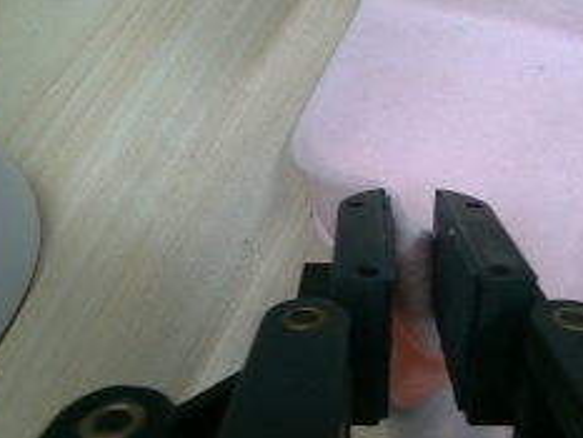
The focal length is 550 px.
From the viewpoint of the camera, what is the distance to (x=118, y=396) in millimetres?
63

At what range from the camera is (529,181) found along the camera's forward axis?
12.0 cm

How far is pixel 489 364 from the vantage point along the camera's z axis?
7.5 centimetres

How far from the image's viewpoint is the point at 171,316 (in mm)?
130

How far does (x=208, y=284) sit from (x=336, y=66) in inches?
2.42

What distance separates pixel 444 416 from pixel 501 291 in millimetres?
40

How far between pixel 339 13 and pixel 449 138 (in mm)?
49

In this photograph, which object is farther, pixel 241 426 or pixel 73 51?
pixel 73 51

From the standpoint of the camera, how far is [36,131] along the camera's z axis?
0.483ft

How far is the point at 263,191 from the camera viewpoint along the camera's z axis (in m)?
0.14

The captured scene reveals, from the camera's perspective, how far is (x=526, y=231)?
0.378 feet

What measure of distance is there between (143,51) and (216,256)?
0.06 m

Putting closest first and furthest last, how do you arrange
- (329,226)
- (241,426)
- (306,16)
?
(241,426) < (329,226) < (306,16)

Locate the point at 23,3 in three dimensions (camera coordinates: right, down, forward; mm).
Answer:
(-70, -57, 158)

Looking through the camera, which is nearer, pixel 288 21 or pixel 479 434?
pixel 479 434

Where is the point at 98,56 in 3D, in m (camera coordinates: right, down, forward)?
(-0.049, -0.042, 0.151)

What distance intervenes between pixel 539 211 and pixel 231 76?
8.4cm

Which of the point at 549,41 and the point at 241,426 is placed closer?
the point at 241,426

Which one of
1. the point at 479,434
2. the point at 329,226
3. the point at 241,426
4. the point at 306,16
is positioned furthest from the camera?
the point at 306,16

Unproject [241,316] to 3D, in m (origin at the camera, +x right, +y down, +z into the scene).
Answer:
(-0.011, 0.023, 0.128)

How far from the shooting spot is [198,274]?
0.13 m

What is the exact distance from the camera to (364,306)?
0.08 metres
